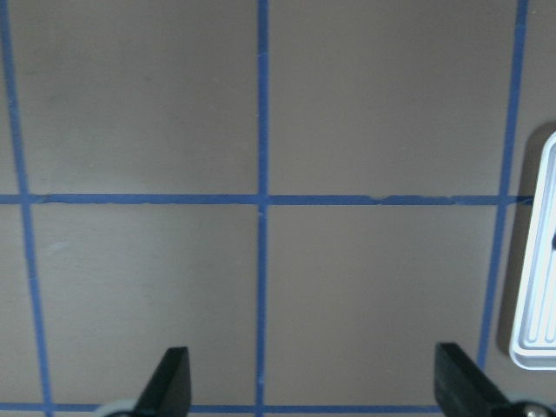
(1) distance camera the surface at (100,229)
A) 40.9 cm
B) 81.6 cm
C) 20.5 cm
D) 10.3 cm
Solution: A
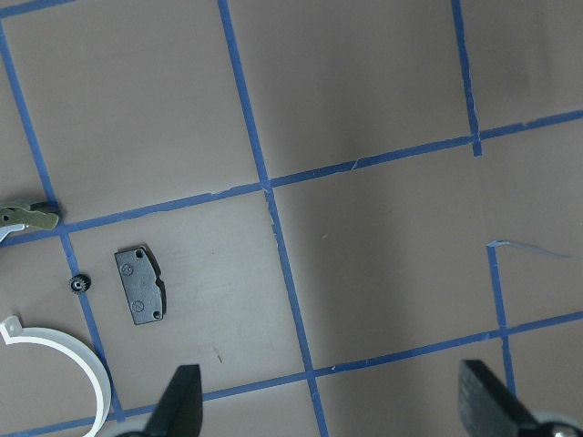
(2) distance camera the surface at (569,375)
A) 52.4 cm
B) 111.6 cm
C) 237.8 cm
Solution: A
